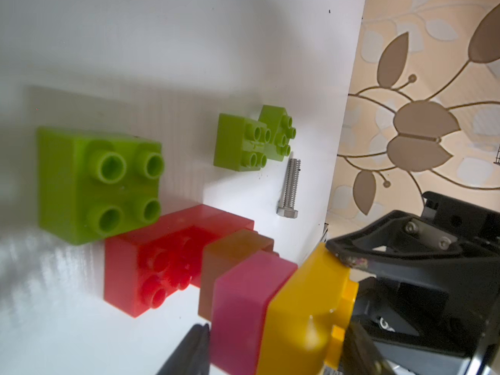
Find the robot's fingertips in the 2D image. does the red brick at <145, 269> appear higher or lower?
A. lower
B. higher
B
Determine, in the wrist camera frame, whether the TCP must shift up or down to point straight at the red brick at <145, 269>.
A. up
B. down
A
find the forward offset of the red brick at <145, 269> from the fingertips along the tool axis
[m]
0.016 metres
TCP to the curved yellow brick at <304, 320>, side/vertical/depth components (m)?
Right: 0.008 metres / up: 0.019 metres / back: 0.008 metres
